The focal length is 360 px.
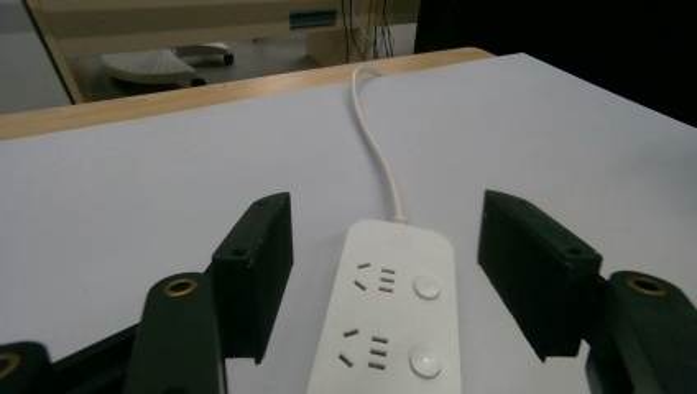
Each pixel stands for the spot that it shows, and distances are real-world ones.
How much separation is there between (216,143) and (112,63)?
1603 mm

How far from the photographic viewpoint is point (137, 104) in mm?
414

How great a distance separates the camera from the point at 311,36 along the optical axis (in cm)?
184.2

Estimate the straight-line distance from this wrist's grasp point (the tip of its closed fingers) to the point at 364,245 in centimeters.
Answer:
10.5

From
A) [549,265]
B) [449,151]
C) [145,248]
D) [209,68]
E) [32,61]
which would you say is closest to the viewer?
[549,265]

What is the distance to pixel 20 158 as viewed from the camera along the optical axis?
29.8 centimetres

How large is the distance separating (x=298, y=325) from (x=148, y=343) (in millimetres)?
162

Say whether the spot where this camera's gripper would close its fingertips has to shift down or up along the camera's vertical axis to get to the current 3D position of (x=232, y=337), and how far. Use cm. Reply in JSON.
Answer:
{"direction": "down", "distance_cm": 2.2}

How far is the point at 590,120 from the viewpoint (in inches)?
17.21

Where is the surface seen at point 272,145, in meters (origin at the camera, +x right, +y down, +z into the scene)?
(-0.073, -0.050, 0.341)

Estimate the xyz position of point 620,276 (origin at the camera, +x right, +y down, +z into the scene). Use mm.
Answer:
(52, 15, 67)

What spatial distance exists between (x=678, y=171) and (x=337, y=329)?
0.40 metres

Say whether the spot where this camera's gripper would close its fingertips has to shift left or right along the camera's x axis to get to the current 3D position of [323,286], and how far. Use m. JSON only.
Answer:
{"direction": "left", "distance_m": 0.026}

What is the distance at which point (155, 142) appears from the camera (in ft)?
1.08

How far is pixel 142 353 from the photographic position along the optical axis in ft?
0.17

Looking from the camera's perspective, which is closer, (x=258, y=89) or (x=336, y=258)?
(x=336, y=258)

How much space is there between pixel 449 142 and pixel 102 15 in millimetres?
1220

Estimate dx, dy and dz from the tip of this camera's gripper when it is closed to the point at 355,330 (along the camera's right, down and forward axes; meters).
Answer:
(-0.006, 0.058, 0.061)

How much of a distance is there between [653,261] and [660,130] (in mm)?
261

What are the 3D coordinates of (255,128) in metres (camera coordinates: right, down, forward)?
(-0.094, -0.069, 0.360)

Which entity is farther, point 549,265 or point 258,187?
point 258,187

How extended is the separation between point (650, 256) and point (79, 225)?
42.1cm

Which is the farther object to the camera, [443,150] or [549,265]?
[443,150]

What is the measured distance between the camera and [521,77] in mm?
528

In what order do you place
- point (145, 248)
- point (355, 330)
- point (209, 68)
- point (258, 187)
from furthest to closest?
point (209, 68)
point (258, 187)
point (145, 248)
point (355, 330)

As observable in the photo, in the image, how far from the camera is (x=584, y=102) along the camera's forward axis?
0.48m

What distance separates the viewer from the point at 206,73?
1.73 metres
